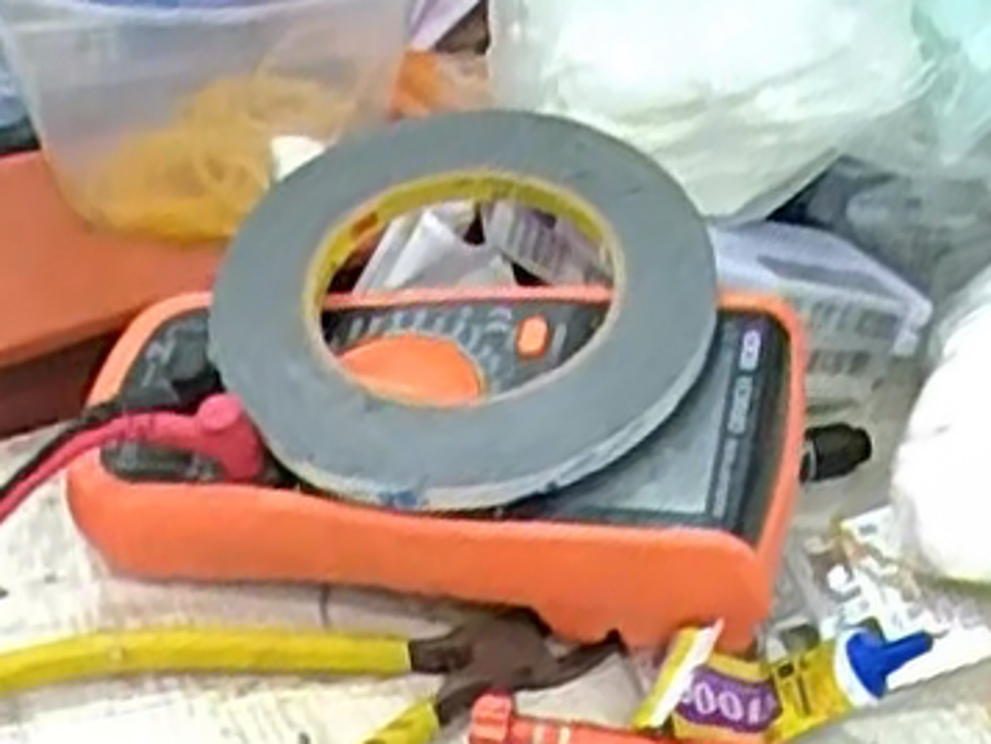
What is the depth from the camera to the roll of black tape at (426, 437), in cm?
48.2
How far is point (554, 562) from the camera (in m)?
0.456
